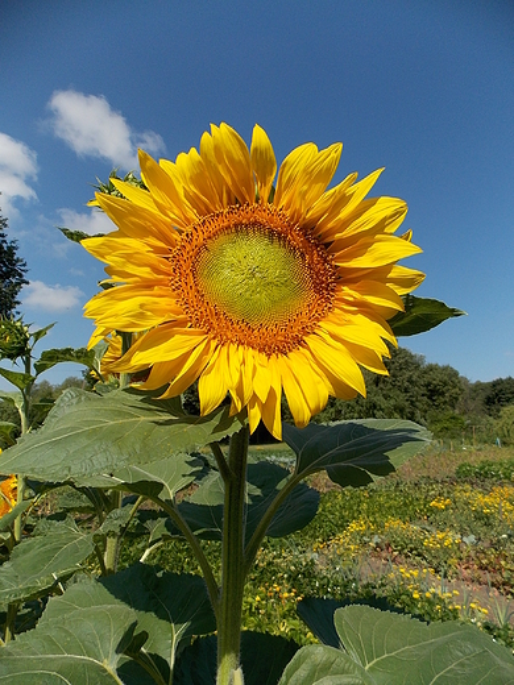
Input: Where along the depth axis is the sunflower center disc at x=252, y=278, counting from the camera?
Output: around 56 cm
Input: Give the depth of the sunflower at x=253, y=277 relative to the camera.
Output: around 56 cm
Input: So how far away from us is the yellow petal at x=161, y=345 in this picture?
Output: around 53 cm
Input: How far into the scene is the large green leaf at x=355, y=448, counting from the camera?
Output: around 60 cm
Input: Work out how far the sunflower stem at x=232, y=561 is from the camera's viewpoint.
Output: around 56 cm
